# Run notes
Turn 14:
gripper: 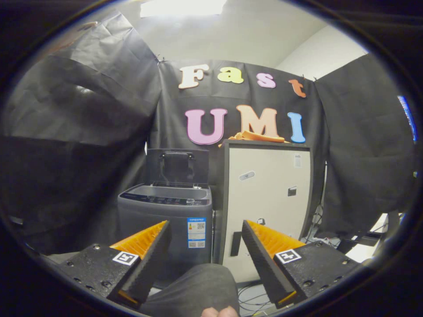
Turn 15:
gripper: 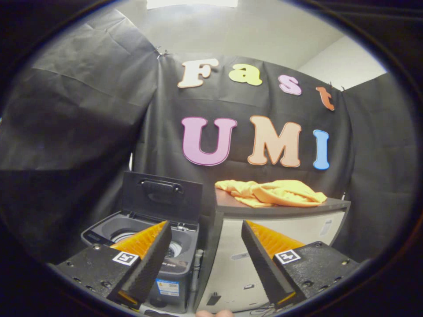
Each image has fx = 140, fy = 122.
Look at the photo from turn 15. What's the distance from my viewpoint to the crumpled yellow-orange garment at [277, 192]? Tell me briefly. Roughly 24.8 cm.
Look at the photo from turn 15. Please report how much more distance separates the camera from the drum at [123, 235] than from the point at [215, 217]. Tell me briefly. 18.6 cm, approximately.
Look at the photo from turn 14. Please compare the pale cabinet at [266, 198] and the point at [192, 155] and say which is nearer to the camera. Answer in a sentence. The pale cabinet at [266, 198] is the nearer one.
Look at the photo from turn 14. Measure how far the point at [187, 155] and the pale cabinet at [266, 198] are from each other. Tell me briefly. About 46.2 cm.
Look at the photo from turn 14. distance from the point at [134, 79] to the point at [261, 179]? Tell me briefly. 94.0 cm
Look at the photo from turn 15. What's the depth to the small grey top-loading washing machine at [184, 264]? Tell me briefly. Maybe 29.3 cm.
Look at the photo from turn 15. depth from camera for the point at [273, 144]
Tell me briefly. Estimated at 71.8 cm.
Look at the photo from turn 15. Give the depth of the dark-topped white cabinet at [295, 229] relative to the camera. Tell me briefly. Depth: 22.9 cm.
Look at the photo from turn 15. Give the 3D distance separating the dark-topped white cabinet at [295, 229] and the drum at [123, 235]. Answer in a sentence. It comes to 59.1 cm.
